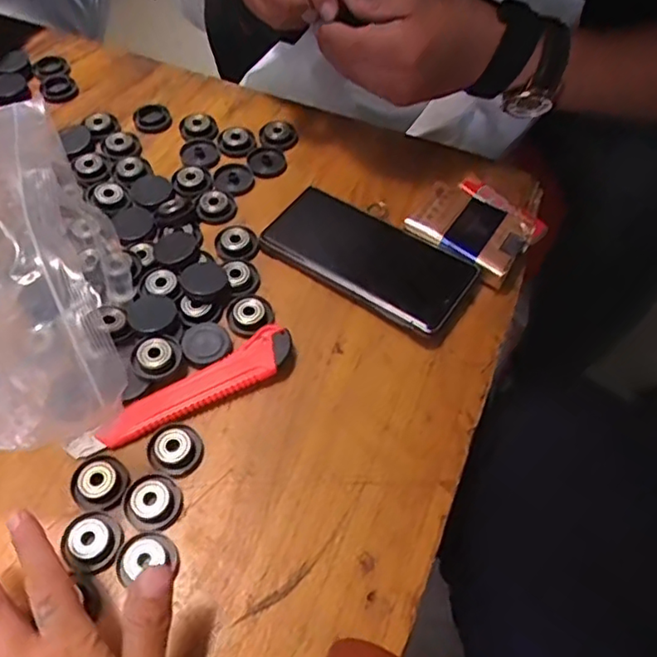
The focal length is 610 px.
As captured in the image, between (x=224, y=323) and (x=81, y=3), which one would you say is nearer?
(x=224, y=323)

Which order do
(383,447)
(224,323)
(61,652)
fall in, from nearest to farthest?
(61,652) → (383,447) → (224,323)

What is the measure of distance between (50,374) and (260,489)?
0.466ft

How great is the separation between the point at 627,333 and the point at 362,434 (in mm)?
893

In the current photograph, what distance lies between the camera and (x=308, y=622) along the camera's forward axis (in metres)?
0.336

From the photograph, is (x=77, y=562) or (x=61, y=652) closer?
(x=61, y=652)

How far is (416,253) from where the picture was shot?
1.543 feet

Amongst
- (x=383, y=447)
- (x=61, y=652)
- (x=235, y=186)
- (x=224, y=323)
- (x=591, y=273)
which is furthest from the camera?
(x=591, y=273)

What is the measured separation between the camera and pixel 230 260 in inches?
18.48

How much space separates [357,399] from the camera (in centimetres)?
41.1

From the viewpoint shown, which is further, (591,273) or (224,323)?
(591,273)

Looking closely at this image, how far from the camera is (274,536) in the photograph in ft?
1.177

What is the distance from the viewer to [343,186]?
52.7 cm

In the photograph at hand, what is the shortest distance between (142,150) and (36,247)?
10.63 inches

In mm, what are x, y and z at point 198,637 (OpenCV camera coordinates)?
(-70, 167, 329)

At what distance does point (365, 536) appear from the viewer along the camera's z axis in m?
0.360

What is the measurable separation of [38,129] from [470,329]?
31.1 cm

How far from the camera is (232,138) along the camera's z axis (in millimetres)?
549

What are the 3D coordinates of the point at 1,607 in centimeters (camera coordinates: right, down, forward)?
(-15.4, 13.2, 28.7)

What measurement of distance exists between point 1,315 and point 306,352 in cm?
19.5

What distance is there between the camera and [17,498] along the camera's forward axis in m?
0.366

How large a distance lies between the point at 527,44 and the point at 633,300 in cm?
65.0

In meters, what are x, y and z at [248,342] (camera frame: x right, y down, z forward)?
(-0.055, 0.009, 0.417)
